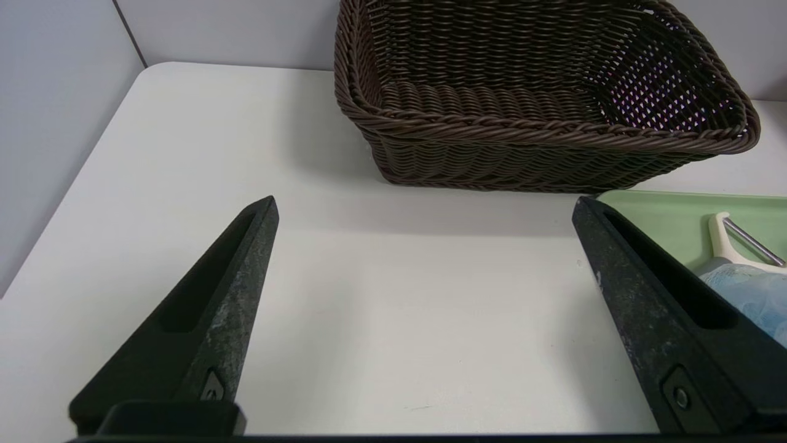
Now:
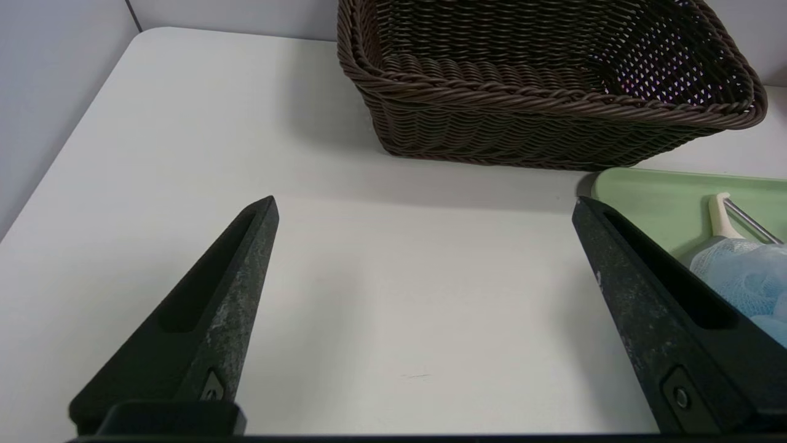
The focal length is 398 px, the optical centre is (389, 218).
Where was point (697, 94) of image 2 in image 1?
[691, 117]
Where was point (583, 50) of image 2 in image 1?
[578, 73]
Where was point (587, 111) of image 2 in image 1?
[581, 141]
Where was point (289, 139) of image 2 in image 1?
[291, 170]
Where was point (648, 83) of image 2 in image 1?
[643, 105]
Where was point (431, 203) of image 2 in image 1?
[431, 231]
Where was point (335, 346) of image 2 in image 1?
[338, 379]
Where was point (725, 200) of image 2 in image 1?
[725, 220]
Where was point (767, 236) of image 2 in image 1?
[769, 255]
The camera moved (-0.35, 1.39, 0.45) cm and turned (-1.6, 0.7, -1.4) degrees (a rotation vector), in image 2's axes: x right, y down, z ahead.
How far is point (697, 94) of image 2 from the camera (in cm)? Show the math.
Match in image 1: (691, 117)
Lens distortion: small
Corrected for the turn = (691, 117) rotated by (1.6, -0.7, 1.4) degrees = (688, 113)
Parallax in y = 113 - 94 = 19 px
Pixels from centre = 113 - 218 = -105 px
Depth = (focal length * move down - pixels from centre * move ahead) / parallax = (398 * 1.39 - (-105) * 0.45) / 19 = (553.22 - (-47.25)) / 19 = 600.47 / 19 = 31.6 cm
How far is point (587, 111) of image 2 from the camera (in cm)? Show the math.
Match in image 1: (581, 141)
Lens distortion: small
Corrected for the turn = (581, 141) rotated by (1.6, -0.7, 1.4) degrees = (578, 135)
Parallax in y = 135 - 111 = 24 px
Pixels from centre = 135 - 218 = -83 px
Depth = (focal length * move down - pixels from centre * move ahead) / parallax = (398 * 1.39 - (-83) * 0.45) / 24 = (553.22 - (-37.35)) / 24 = 590.57 / 24 = 24.6 cm
